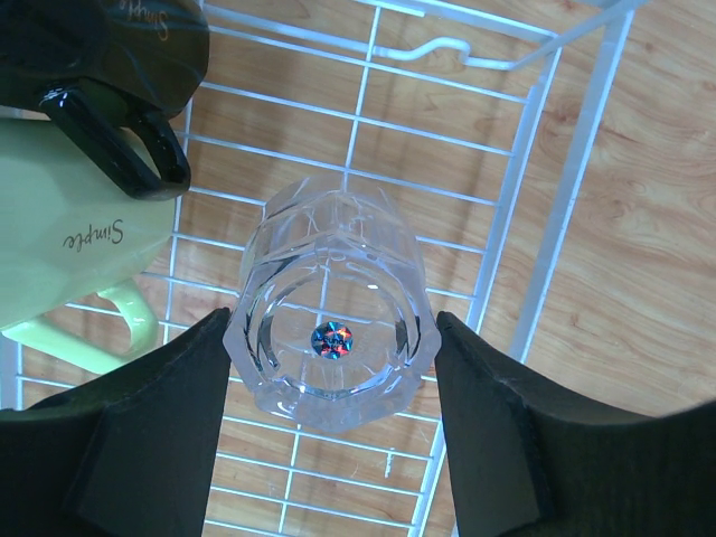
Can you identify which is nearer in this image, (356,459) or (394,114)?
(394,114)

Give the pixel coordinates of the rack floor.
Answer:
[467, 140]

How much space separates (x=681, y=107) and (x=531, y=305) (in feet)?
0.59

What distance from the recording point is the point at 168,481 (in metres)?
0.09

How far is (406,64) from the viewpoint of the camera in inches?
9.86

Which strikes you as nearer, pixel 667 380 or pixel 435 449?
pixel 435 449

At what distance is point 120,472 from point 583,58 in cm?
29.1

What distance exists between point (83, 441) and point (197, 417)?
4.5cm

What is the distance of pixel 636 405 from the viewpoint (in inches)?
12.02

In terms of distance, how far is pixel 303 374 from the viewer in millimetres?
129

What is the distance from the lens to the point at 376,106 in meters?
0.26

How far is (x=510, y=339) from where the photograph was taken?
0.29 m

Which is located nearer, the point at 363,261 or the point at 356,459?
the point at 363,261

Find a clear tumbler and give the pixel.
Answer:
[333, 342]

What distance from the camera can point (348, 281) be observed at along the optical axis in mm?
123

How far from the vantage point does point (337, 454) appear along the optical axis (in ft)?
1.04

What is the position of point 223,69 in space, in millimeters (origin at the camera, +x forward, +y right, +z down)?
(252, -77, -114)

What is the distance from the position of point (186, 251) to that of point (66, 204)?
13.2 centimetres

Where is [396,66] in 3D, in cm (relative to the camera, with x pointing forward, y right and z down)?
(25.1, 2.4, -11.6)
